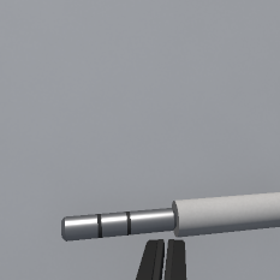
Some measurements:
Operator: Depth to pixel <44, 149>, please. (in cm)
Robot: About 12.3 centimetres.
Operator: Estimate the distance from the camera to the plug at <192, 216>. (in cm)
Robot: About 11.8 centimetres.
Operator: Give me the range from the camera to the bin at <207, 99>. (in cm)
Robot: About 12.9 centimetres.
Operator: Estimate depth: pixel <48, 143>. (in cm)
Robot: About 12.3 centimetres.
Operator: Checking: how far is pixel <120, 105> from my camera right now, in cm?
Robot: About 12.5 centimetres.
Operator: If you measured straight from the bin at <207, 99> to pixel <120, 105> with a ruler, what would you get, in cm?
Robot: About 2.5 centimetres.
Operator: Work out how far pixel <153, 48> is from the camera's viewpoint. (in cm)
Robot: About 12.6 centimetres.
